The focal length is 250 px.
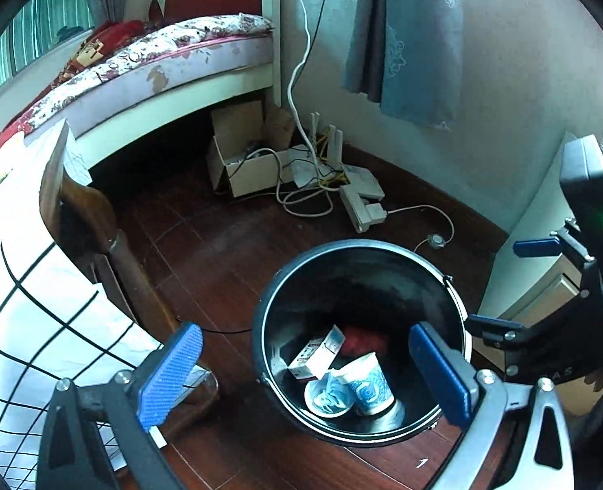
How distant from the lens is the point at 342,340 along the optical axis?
417mm

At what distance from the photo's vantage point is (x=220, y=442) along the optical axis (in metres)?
0.328

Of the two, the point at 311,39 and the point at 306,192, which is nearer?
the point at 311,39

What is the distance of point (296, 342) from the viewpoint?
15.80 inches

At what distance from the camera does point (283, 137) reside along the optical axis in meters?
0.754

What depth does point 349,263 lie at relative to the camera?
0.326m

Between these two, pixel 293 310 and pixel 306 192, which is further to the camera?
pixel 306 192

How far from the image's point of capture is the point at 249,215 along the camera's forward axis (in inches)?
27.21

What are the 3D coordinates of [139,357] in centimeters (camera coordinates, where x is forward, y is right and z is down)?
(14.4, -12.2, 8.3)

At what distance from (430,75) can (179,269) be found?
2.329 feet

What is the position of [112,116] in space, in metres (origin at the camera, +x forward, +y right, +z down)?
(0.434, -0.481, -0.333)

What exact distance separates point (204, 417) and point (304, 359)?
0.231m

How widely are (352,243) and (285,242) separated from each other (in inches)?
13.31

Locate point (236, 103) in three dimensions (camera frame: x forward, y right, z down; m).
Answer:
(0.769, -0.231, -0.505)

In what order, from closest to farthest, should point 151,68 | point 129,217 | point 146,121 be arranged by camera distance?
point 151,68, point 146,121, point 129,217

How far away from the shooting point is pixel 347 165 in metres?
0.767

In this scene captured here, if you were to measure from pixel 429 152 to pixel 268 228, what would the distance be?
0.513 metres

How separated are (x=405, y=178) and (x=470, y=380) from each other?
759mm

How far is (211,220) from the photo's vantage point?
68.5 centimetres

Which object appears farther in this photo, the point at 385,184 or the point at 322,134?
the point at 322,134

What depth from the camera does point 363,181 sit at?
2.387ft

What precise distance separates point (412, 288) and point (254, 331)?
0.212 m

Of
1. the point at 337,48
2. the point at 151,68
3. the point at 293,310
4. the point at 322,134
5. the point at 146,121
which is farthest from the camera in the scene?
the point at 322,134
